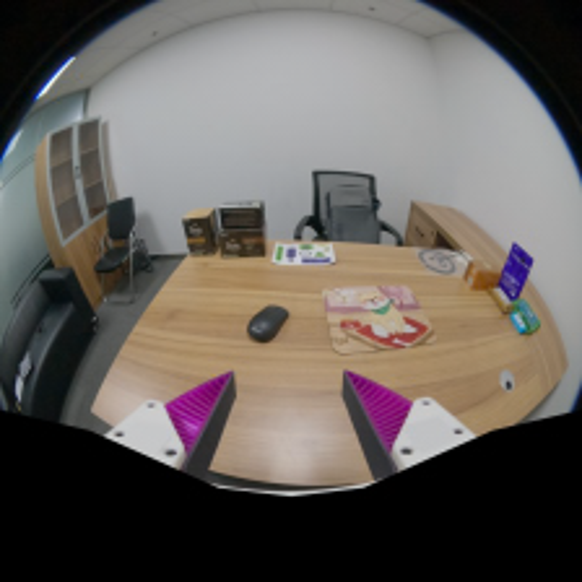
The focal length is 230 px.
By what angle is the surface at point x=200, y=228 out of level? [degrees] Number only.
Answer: 90
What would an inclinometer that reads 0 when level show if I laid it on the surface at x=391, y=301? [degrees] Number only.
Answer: 0
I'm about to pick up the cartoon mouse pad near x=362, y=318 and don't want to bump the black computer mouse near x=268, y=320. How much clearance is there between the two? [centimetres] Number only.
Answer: 9
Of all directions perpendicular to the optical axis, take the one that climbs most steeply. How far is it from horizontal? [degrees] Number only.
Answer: 50
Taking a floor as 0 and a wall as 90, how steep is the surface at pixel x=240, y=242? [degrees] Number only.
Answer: 87
